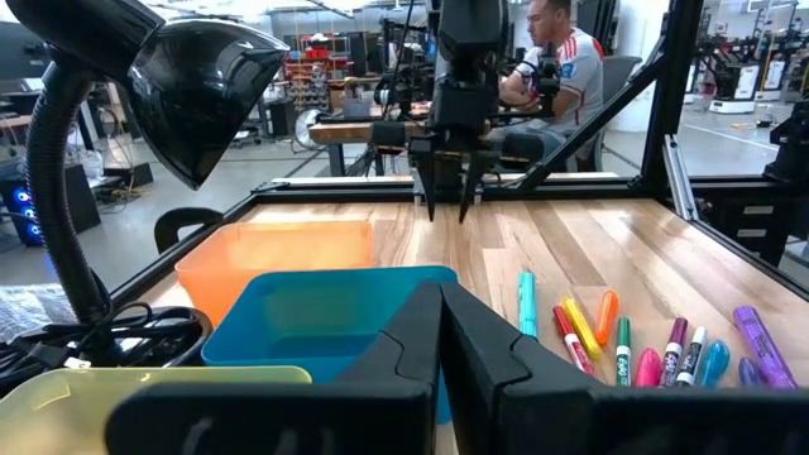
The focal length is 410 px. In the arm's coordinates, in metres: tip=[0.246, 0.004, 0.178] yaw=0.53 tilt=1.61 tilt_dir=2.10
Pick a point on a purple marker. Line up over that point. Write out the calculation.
Purple marker: at (751, 327)
Going straight down, the gripper lands: below the picture
Error right in the picture: about 0.289 m
Error up in the picture: about 0.219 m
Picture right, in the arm's axes = (cos(yaw), sin(yaw)) = (cos(0.53), sin(0.53)) = (0.863, 0.506)
Picture up, in the arm's axes = (-sin(yaw), cos(yaw)) = (-0.506, 0.863)
Move = error right * picture right + error up * picture up = 0.289 * (0.863, 0.506) + 0.219 * (-0.506, 0.863) = (0.139, 0.335) m
New position = tip + move = (0.246, 0.004) + (0.139, 0.335) = (0.385, 0.339) m
Length of the move = sqrt(0.139^2 + 0.335^2) = 0.363 m
Lined up to begin with (within 0.02 m)? 0.363 >= 0.02, so no
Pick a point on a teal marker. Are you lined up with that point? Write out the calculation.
Teal marker: at (625, 333)
Going straight down, the gripper lands: below the picture
Error right in the picture: about 0.182 m
Error up in the picture: about 0.230 m
Picture right, in the arm's axes = (cos(yaw), sin(yaw)) = (cos(0.53), sin(0.53)) = (0.863, 0.506)
Picture up, in the arm's axes = (-sin(yaw), cos(yaw)) = (-0.506, 0.863)
Move = error right * picture right + error up * picture up = 0.182 * (0.863, 0.506) + 0.230 * (-0.506, 0.863) = (0.041, 0.291) m
New position = tip + move = (0.246, 0.004) + (0.041, 0.291) = (0.287, 0.295) m
Length of the move = sqrt(0.041^2 + 0.291^2) = 0.294 m
Lined up (within 0.02 m)? 0.294 >= 0.02, so no
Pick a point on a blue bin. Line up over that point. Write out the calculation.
Blue bin: at (305, 320)
Going straight down, the gripper lands: below the picture
Error right in the picture: about -0.117 m
Error up in the picture: about 0.255 m
Picture right, in the arm's axes = (cos(yaw), sin(yaw)) = (cos(0.53), sin(0.53)) = (0.863, 0.506)
Picture up, in the arm's axes = (-sin(yaw), cos(yaw)) = (-0.506, 0.863)
Move = error right * picture right + error up * picture up = -0.117 * (0.863, 0.506) + 0.255 * (-0.506, 0.863) = (-0.230, 0.161) m
New position = tip + move = (0.246, 0.004) + (-0.230, 0.161) = (0.016, 0.165) m
Length of the move = sqrt((-0.230)^2 + 0.161^2) = 0.281 m
Lined up to begin with (within 0.02 m)? 0.281 >= 0.02, so no
